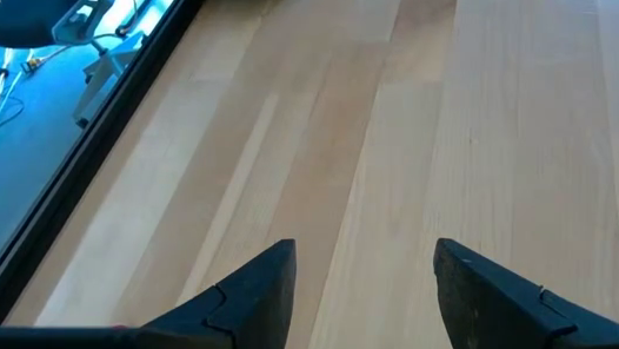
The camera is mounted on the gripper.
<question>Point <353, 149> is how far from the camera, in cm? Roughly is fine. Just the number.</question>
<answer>25</answer>
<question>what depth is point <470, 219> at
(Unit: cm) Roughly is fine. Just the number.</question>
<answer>19</answer>
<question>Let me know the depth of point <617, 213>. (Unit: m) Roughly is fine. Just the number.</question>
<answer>0.17</answer>
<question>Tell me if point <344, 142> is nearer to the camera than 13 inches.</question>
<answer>yes</answer>
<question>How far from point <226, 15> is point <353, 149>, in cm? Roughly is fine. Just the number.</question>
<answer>25</answer>
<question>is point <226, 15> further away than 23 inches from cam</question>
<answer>no</answer>
